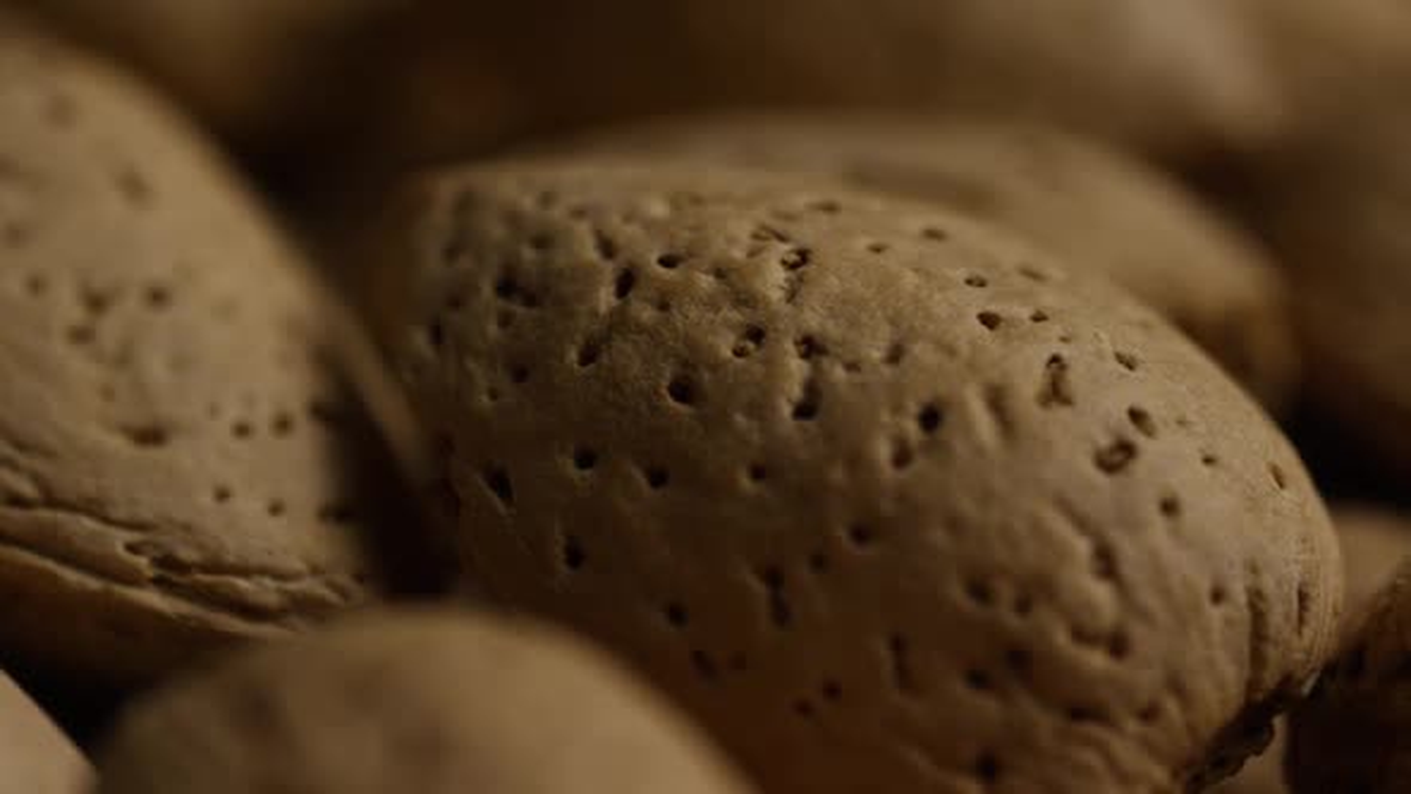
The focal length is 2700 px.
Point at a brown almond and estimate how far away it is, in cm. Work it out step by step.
Location: (1029, 202)
Edge pixels: (591, 137), (1280, 295)
Apparent span = sqrt((1280 - 591)^2 + (295 - 137)^2) = 707 px
Physical span ≈ 2.4 cm
Depth = focal length * physical span / apparent span = 2700 * 2.4 / 707 = 9.2 cm
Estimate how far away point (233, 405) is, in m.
0.079
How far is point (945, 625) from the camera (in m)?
0.068
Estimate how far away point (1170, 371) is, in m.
0.073
